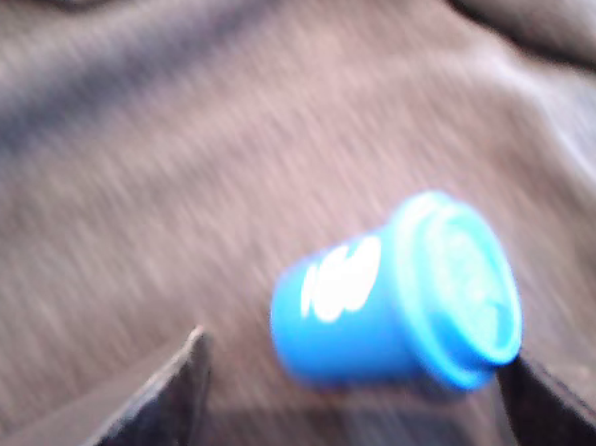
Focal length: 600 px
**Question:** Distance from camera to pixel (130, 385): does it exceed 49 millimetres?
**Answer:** Yep.

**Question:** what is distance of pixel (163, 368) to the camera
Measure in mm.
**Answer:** ~111 millimetres.

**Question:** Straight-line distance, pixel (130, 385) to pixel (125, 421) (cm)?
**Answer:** ~1.0 centimetres.

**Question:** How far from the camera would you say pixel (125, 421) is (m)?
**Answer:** ~0.095 metres.

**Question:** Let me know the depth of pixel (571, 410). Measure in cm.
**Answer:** ~9.4 centimetres.

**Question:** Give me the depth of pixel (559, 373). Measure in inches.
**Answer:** ~4.0 inches.

